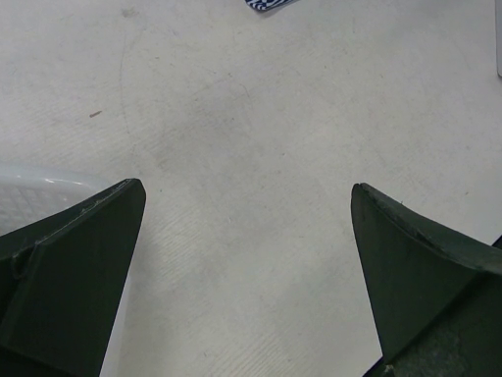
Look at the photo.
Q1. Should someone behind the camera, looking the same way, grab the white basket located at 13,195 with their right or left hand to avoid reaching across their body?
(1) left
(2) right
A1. (1)

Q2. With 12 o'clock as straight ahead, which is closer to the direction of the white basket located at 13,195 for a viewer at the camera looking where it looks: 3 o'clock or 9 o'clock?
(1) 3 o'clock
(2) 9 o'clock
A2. (2)

